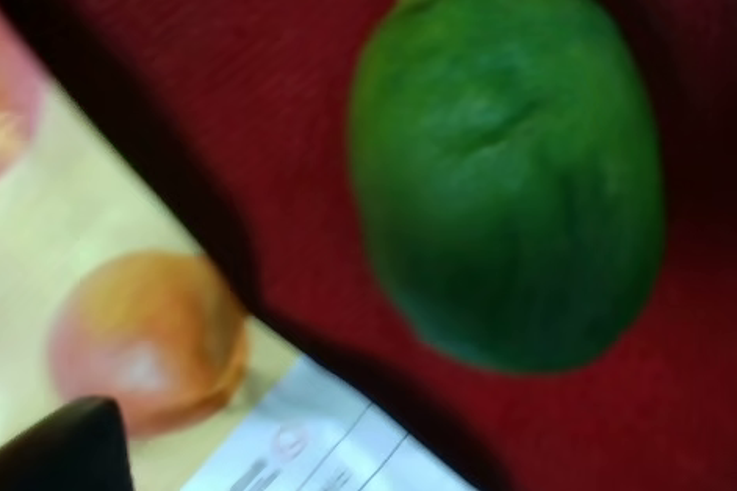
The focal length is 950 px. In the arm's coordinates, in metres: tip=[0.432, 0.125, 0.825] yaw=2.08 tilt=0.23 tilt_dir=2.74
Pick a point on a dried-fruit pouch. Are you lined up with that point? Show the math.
Dried-fruit pouch: at (277, 480)
Where the gripper would land: (459, 319)
Error right in the image ≈ -0.036 m
Error up in the image ≈ -0.045 m
Image right, in the arm's axes = (cos(yaw), sin(yaw)) = (cos(2.08), sin(2.08)) = (-0.487, 0.873)
Image up, in the arm's axes = (-sin(yaw), cos(yaw)) = (-0.873, -0.487)
Move = error right × image right + error up × image up = -0.036 × (-0.487, 0.873) + (-0.045) × (-0.873, -0.487) = (0.057, -0.010) m
Goal = tip + move = (0.432, 0.125) + (0.057, -0.010) = (0.489, 0.115) m
Distance to move = √(0.057² + (-0.010)²) = 0.058 m
Lined up (within 0.02 m)? 0.058 ≥ 0.02, so no
